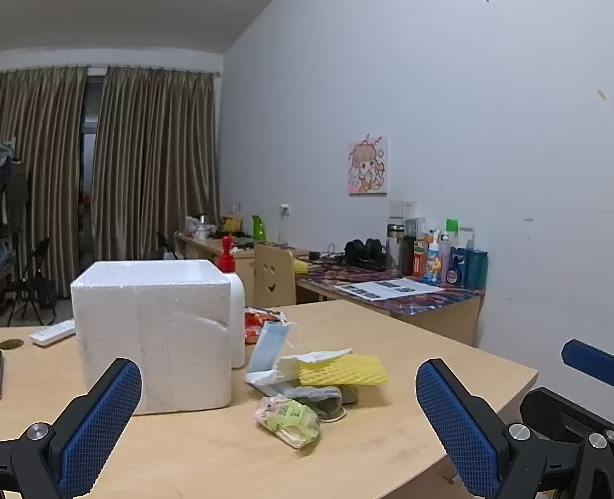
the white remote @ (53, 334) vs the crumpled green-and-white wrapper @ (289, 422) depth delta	15 cm.
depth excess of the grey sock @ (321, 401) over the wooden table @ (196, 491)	13 cm.
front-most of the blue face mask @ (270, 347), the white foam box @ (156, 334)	The white foam box.
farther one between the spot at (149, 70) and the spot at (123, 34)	The spot at (149, 70).
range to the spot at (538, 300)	97 cm.
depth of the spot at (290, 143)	241 cm.
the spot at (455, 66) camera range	119 cm.
